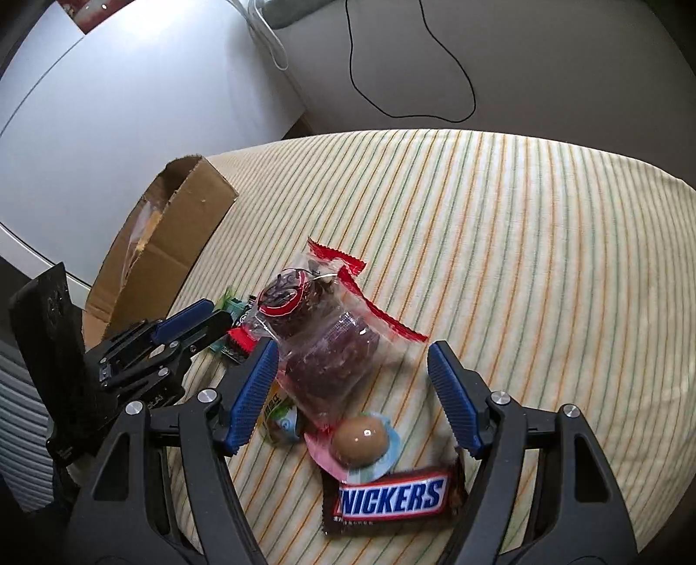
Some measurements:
Does the camera see the round blister located at x=360, y=439 at a greater distance than pixel x=250, y=455? True or false?
False

Does the camera see pixel x=547, y=309 at a greater distance than pixel x=425, y=207? True or false?
False

Does the camera see pixel x=467, y=167 at a greater distance than the striped cloth located at x=522, y=261? True or false?
True

Does the camera see pixel x=516, y=319 at a greater distance than pixel x=261, y=218? True or false?
False

Looking at this photo, what's the depth of the green label located at x=279, y=417? Tell me briefly.
I'd say 12.0 centimetres.

Give the 3D distance separating pixel x=261, y=218 and the striped cloth located at x=522, y=261. Tell me briefly.
The distance is about 20.5 centimetres.

Distance of pixel x=568, y=179 from the lens? Tell me briefly.
Its depth is about 12.6 centimetres.

need distance the round blister located at x=360, y=439 to the green label located at x=279, y=417
Tell me briefly.
About 4.4 centimetres apart.

